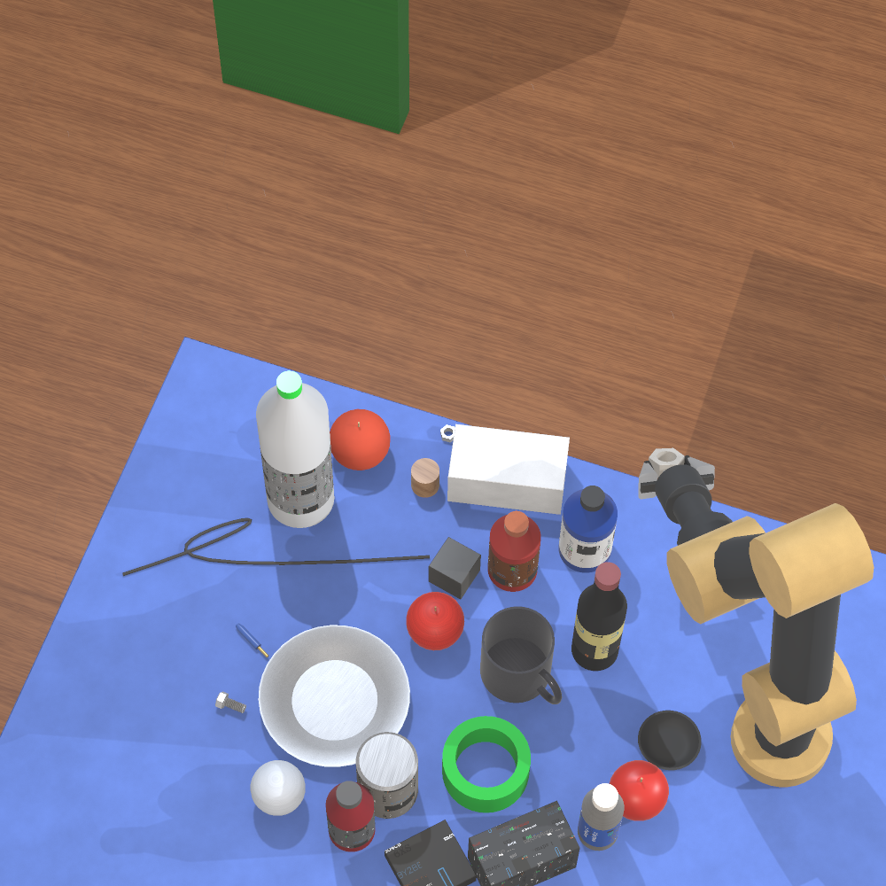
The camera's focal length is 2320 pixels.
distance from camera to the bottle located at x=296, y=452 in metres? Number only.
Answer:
2.83
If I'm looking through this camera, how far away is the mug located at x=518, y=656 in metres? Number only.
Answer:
2.93
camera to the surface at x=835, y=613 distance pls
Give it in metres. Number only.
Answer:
2.57
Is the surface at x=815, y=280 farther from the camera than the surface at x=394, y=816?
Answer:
yes
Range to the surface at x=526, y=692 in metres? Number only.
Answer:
2.88
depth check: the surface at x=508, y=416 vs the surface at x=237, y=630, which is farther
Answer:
surface at x=508, y=416
